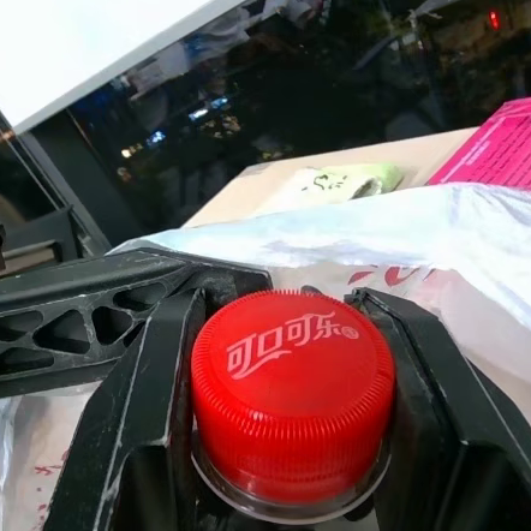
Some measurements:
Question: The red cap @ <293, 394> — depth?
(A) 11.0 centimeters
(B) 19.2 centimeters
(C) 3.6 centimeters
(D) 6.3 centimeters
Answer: (D) 6.3 centimeters

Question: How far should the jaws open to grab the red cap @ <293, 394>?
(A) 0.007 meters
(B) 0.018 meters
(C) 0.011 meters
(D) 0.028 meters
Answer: (D) 0.028 meters

